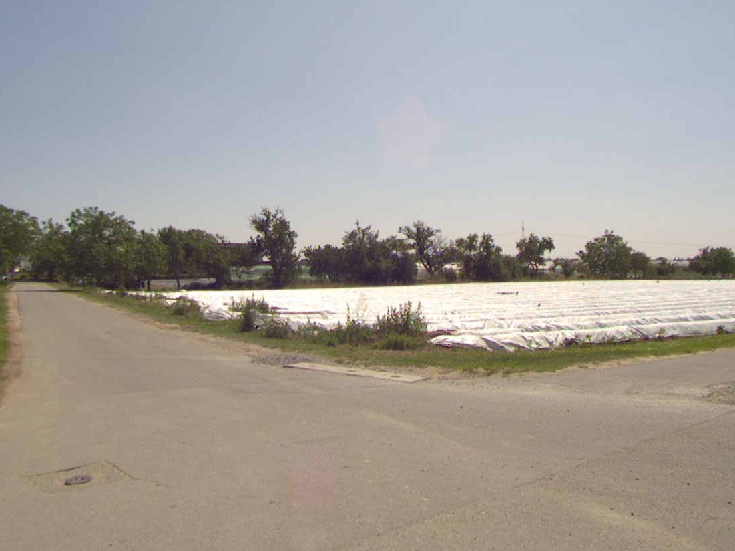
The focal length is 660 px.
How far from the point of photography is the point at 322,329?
18.0 metres

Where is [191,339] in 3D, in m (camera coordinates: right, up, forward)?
(-4.32, -1.50, 15.99)

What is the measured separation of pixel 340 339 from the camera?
1551 centimetres

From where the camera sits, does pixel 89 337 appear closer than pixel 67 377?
No

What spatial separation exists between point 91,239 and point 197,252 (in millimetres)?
11484

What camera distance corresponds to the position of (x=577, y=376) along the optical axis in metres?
10.1

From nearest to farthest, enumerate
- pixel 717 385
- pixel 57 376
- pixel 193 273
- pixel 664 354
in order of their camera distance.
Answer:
pixel 717 385 < pixel 57 376 < pixel 664 354 < pixel 193 273

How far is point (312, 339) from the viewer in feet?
51.7

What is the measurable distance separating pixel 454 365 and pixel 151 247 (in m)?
60.5

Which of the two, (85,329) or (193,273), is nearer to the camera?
(85,329)

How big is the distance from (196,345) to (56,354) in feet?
9.73

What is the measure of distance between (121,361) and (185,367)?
1516 millimetres

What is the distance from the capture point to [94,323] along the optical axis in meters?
21.0

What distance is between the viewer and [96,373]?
10207 millimetres

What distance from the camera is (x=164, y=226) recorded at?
233 feet

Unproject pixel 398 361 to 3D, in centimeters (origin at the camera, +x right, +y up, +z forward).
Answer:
(53, -146, 1180)

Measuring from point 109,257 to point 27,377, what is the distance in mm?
56604

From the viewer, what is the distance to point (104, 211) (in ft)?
221

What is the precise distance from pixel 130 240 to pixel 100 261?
468 centimetres

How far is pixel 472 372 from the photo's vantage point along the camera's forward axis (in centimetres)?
1103

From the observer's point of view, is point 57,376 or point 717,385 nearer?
point 717,385

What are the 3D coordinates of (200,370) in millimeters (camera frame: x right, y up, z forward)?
(-2721, -1487, 10606)

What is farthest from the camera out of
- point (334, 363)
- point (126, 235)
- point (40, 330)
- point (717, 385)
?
point (126, 235)
